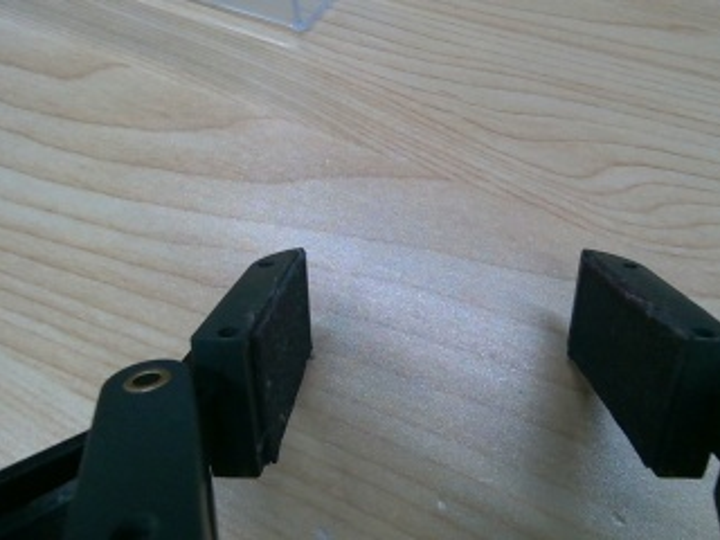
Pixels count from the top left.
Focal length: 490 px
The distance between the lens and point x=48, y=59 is 164 millimetres.
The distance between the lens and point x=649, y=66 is 146 millimetres.
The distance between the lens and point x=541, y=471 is 94 millimetres.
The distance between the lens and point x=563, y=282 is 113 millimetres.
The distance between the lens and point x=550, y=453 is 95 millimetres.
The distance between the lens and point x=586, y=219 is 121 millimetres.
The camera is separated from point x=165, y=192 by 135 millimetres.
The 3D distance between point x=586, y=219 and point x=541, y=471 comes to 64 millimetres.
